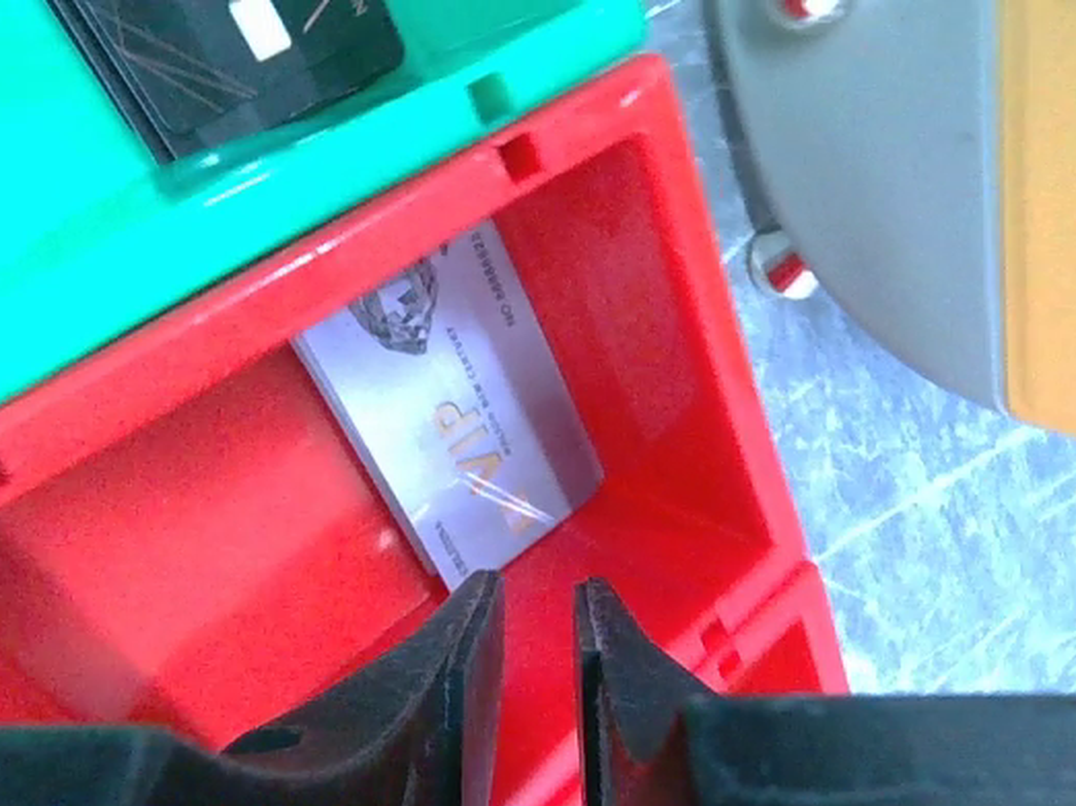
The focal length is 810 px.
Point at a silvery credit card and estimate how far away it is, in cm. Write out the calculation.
Pixel: (452, 392)
Opposite edges: (368, 468), (554, 357)
Size in pixels = sqrt((554 - 368)^2 + (468 - 357)^2) = 217 px
Physical size: about 5.8 cm
Depth = focal length * physical size / size in pixels = 810 * 5.8 / 217 = 21.6 cm
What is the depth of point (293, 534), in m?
0.202
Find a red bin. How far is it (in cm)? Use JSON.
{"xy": [689, 330], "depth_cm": 16.5}
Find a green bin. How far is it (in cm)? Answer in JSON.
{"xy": [19, 229], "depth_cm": 15.5}
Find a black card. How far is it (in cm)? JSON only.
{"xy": [236, 52], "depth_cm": 16.3}
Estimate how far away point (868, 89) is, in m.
0.189
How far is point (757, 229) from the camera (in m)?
0.265
